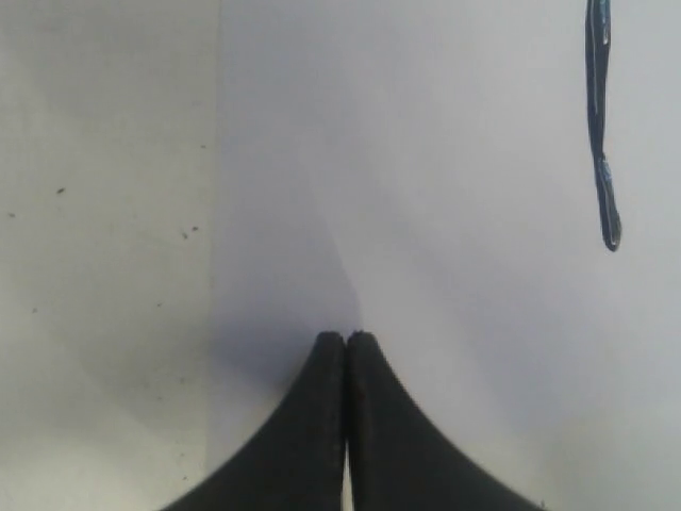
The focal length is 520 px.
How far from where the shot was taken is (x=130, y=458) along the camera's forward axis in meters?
0.11

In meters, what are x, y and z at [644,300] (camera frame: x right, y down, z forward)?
(0.100, 0.022, 0.172)

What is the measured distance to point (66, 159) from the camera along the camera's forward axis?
0.329 ft

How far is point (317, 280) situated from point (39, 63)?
7.1cm

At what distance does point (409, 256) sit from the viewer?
0.441ft

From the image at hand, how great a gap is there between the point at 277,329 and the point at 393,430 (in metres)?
0.05

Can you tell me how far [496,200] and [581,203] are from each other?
0.03 m

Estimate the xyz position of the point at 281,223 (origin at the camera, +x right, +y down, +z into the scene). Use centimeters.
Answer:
(-1.3, -0.2, 11.9)

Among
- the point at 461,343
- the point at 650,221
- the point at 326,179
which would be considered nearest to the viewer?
the point at 326,179

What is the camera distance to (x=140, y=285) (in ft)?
0.36

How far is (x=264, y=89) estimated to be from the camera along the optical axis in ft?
0.38

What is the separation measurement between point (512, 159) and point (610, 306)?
6.2cm

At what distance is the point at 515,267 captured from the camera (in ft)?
0.49

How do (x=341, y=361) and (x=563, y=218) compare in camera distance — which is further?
(x=563, y=218)

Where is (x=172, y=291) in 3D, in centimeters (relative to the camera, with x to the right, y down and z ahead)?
(-3.5, 1.3, 11.1)

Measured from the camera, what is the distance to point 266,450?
0.237ft

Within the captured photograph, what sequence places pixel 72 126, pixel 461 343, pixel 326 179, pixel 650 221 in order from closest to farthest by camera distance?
pixel 72 126, pixel 326 179, pixel 461 343, pixel 650 221

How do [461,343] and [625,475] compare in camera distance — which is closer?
[461,343]

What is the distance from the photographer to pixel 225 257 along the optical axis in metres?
0.12

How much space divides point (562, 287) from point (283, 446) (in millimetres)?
113

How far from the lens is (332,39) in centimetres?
11.9

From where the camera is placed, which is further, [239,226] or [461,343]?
[461,343]

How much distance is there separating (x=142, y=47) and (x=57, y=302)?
0.05 meters
